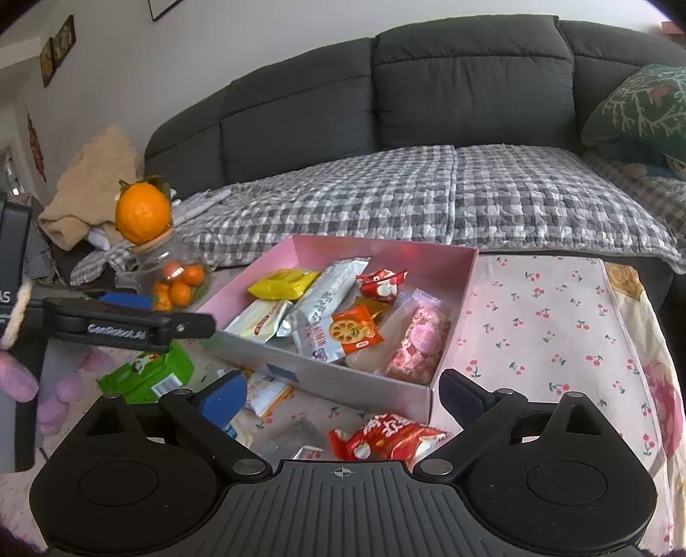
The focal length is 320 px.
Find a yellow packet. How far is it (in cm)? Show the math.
Position in the image: (284, 283)
Endpoints: (251, 285), (311, 285)
Size in pixels = 311 − 251 = 60 px
Actual size ≈ 6.8 cm
Distance = focal length × actual size / size in pixels = 320 × 6.8 / 60 = 36.3 cm
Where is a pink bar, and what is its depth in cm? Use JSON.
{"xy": [422, 338], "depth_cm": 24.2}
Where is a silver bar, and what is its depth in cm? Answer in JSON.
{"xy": [327, 295], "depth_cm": 33.1}
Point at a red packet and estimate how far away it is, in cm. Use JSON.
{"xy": [386, 439], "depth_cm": 17.9}
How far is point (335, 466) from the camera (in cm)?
5.7
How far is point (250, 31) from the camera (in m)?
0.929
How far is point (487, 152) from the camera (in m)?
0.645
